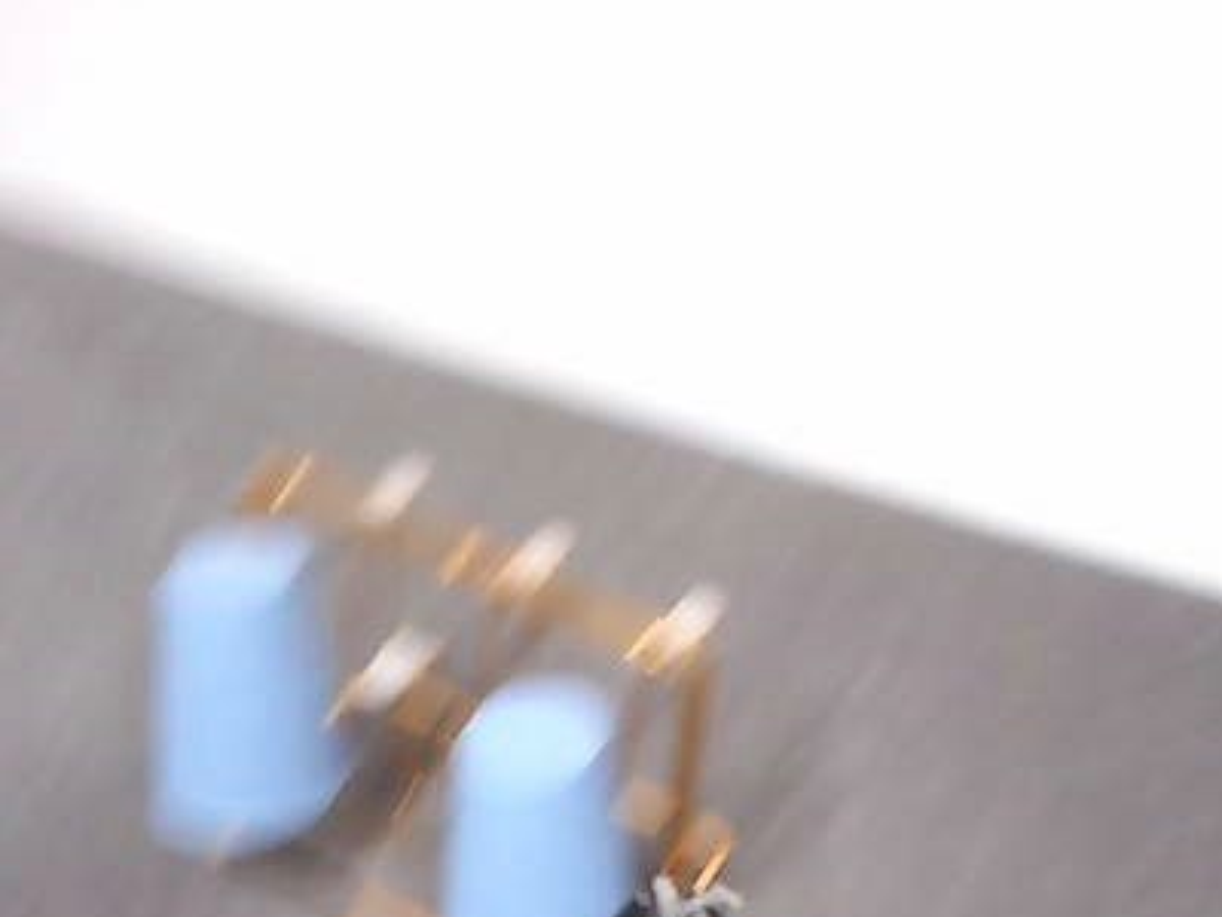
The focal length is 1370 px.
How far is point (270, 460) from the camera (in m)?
0.881
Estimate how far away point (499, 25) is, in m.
0.833
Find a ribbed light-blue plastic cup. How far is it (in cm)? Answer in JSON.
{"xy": [539, 869], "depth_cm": 52.6}
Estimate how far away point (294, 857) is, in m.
0.654
